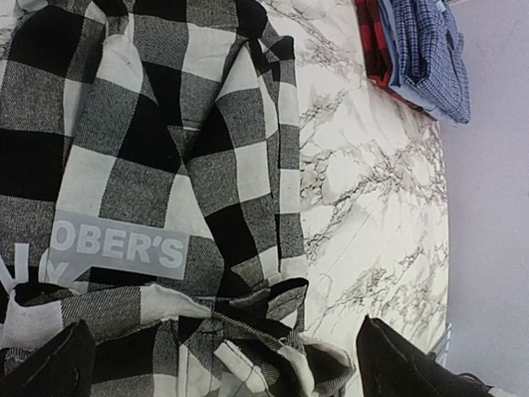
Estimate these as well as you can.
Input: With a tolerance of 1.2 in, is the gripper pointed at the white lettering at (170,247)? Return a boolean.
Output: False
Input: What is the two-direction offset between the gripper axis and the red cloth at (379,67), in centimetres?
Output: 19.9 cm right / 4.5 cm up.
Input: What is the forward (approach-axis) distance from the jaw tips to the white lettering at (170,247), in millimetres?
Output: 87 mm.
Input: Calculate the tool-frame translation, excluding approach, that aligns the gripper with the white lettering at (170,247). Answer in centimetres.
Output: 3.0 cm left / 3.0 cm down.
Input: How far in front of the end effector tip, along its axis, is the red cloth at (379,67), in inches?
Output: 13.6 in.
